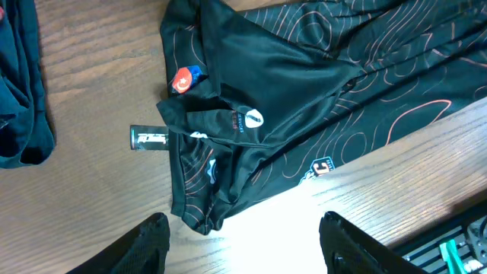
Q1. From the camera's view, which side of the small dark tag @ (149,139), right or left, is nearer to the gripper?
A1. right

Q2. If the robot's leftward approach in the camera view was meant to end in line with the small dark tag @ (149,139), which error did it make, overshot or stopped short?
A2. stopped short

